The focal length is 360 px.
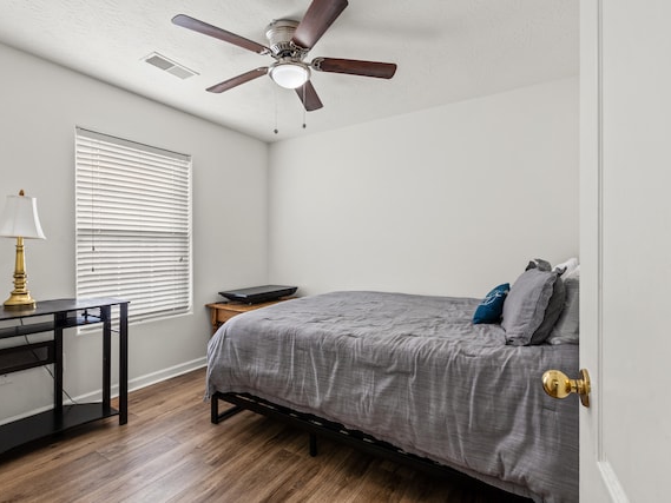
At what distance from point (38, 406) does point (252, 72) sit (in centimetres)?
277

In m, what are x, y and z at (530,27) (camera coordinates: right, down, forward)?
(1.20, -1.38, 2.20)

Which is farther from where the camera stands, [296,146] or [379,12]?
[296,146]

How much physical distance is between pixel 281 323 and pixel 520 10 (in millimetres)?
2326

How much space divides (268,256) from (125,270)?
1.76m

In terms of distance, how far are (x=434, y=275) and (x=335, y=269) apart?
3.76 ft

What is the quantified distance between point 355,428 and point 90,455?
161 cm

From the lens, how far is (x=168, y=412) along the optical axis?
8.74 ft

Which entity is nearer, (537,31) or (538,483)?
(538,483)

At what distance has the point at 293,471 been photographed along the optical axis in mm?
1956

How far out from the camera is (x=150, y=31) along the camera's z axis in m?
2.21

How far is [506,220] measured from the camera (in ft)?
10.3

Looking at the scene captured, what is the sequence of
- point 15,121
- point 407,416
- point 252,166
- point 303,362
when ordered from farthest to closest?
point 252,166
point 15,121
point 303,362
point 407,416

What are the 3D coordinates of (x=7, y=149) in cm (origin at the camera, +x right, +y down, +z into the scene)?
(-219, -69, 237)

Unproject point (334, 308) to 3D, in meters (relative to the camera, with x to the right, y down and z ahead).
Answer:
(-0.01, 0.44, 2.76)

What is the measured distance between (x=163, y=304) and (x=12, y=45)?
7.25 feet

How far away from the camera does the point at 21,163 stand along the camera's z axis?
244cm

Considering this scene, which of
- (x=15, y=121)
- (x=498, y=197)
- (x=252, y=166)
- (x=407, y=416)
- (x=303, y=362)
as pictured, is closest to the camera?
(x=407, y=416)

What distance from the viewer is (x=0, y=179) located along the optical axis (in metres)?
2.35

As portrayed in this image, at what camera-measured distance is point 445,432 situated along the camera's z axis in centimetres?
159

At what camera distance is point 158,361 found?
3317mm

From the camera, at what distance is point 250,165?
14.1 feet

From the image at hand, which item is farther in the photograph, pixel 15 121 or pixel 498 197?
pixel 498 197
